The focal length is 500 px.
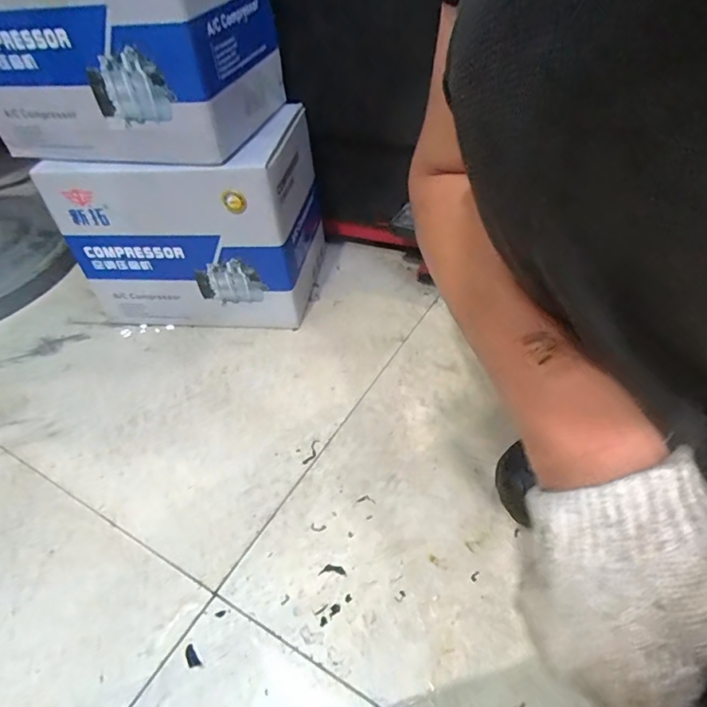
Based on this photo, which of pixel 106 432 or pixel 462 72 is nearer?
pixel 462 72

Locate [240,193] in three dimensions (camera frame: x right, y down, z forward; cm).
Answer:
(-12.1, -17.1, 53.1)

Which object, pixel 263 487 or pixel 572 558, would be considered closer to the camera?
pixel 572 558

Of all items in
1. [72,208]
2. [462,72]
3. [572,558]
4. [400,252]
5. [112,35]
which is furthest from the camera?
[400,252]

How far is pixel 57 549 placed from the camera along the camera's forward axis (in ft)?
1.49

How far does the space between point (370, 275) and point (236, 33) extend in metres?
0.34

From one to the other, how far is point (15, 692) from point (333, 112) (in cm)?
64.5

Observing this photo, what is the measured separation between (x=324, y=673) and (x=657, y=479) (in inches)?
11.41

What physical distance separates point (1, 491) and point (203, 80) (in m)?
0.45

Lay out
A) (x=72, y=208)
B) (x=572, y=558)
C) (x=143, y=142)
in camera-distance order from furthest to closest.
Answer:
(x=72, y=208)
(x=143, y=142)
(x=572, y=558)

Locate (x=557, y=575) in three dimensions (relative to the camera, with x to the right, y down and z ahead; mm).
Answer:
(84, 91, 206)

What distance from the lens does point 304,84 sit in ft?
1.98

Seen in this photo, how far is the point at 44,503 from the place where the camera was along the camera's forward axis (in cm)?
49.4

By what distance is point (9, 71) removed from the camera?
1.636ft

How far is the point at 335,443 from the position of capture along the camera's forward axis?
20.33 inches

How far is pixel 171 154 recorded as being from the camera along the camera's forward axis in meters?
0.52

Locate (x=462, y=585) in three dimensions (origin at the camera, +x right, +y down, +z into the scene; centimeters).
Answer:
(8.8, 18.7, 40.3)

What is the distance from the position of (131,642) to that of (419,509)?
0.26 metres

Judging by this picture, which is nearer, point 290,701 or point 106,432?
point 290,701

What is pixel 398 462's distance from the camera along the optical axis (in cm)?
49.1

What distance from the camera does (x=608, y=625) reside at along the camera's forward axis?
17.9 cm

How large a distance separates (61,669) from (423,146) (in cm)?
47.4

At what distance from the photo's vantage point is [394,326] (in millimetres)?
645
